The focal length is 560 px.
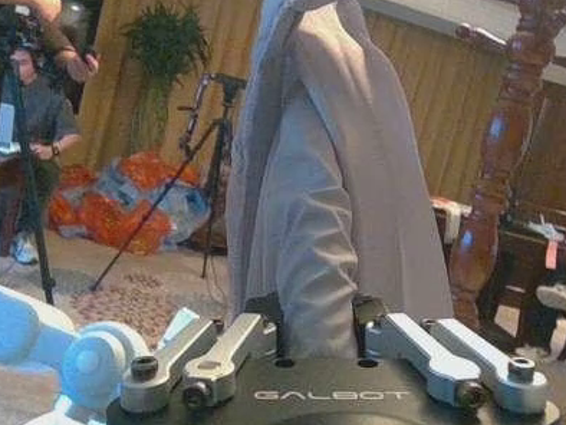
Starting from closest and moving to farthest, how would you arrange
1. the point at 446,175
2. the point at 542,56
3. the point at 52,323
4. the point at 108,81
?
1. the point at 52,323
2. the point at 542,56
3. the point at 108,81
4. the point at 446,175

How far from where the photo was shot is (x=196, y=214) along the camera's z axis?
407.2cm

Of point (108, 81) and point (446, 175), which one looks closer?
point (108, 81)

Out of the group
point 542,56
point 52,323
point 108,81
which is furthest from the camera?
point 108,81

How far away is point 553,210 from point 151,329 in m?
3.85

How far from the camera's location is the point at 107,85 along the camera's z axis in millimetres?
4693

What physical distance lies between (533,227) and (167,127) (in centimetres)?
298.8

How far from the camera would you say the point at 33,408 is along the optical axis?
5.986ft

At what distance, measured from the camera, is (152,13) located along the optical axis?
437.7 centimetres

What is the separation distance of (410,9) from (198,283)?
2.89 m

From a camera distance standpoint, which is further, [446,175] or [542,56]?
[446,175]

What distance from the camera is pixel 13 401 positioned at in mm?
1829

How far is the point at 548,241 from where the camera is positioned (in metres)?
3.64

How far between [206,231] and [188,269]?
0.53 m

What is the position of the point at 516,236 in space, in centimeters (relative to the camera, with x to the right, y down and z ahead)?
(149.5, 15.0, 360.5)

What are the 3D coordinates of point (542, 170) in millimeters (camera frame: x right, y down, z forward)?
(2281, -375, 4914)

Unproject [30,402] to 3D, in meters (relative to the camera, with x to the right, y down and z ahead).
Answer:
(-0.820, 0.618, 1.857)

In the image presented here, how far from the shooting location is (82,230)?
368.2 centimetres

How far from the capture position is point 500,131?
1042 mm

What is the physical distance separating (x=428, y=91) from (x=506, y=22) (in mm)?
1014

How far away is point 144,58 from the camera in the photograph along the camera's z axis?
14.543 ft

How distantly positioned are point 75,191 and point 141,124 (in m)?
1.05
